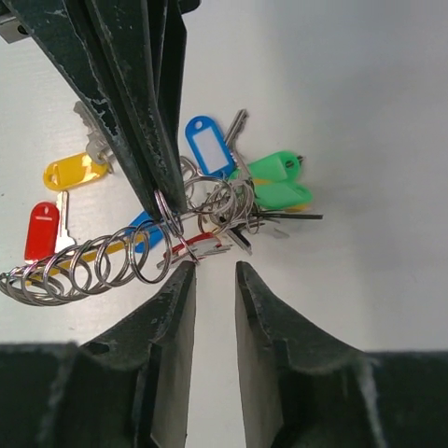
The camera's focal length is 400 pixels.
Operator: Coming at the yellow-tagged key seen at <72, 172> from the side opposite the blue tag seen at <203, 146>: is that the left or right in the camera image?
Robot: left
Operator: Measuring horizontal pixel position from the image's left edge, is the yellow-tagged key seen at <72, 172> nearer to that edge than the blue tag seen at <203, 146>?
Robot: yes
